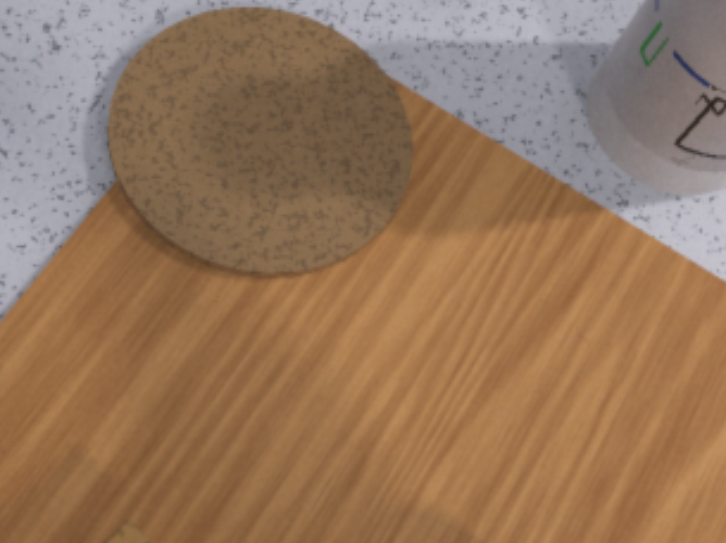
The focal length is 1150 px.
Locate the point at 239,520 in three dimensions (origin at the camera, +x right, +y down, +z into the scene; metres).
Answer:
(-0.033, 0.067, 0.306)

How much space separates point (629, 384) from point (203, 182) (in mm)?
140

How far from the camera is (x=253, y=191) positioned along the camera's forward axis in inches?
13.61

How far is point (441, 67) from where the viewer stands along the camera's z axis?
389 mm

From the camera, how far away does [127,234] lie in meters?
0.335

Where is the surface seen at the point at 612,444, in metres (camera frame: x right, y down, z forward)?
(0.072, 0.050, 0.341)

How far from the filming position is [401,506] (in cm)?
31.8

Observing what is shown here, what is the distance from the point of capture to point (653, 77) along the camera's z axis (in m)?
0.356

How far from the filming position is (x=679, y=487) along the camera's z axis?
34.0cm

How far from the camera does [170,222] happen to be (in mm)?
335

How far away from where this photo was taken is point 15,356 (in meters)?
0.311
